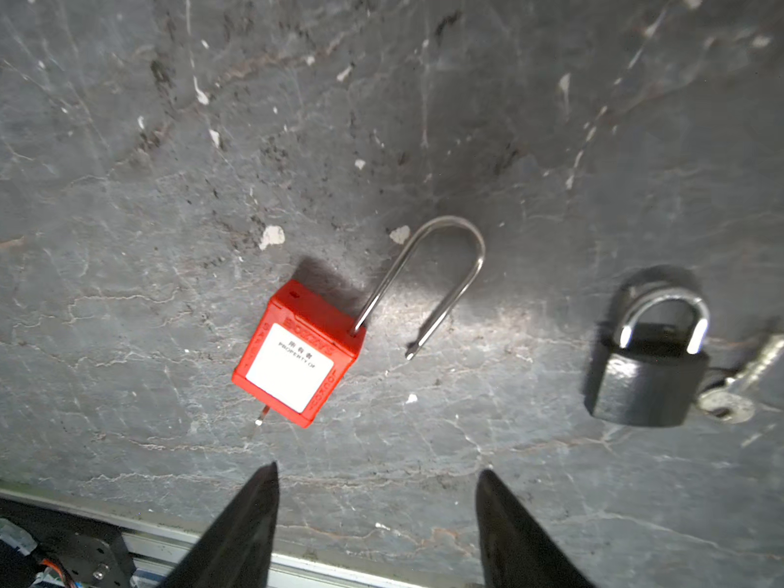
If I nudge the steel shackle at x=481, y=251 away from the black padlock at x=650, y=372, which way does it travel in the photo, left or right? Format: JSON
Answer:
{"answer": "left"}
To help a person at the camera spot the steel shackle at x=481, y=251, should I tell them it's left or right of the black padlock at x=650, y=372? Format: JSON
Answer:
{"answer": "left"}
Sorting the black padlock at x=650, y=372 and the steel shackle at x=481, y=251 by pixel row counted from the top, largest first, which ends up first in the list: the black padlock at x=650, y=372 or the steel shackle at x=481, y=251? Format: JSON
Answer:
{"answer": "the black padlock"}
